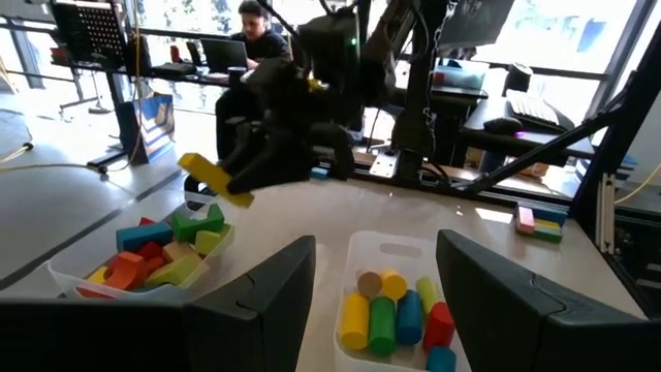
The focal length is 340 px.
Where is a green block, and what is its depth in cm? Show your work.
Location: (187, 226)
Opposite edges: (174, 231), (223, 219)
Span in pixels = √((223 - 174)² + (231 - 219)²) = 50 px
Real span ≈ 6.2 cm
Distance from the camera = focal length · real span / span in pixels = 340 · 6.2 / 50 = 42.2 cm
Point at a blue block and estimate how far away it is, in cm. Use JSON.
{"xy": [134, 237], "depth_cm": 41.4}
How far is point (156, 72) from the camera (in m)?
2.13
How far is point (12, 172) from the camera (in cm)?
248.4
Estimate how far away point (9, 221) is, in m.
1.98
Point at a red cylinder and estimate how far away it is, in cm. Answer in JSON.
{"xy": [439, 330], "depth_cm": 34.9}
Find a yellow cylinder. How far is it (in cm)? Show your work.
Location: (354, 320)
Opposite edges: (352, 349), (355, 293)
Span in pixels = √((355 - 352)² + (349 - 293)²) = 56 px
Real span ≈ 6.4 cm
Distance from the camera = focal length · real span / span in pixels = 340 · 6.4 / 56 = 38.9 cm
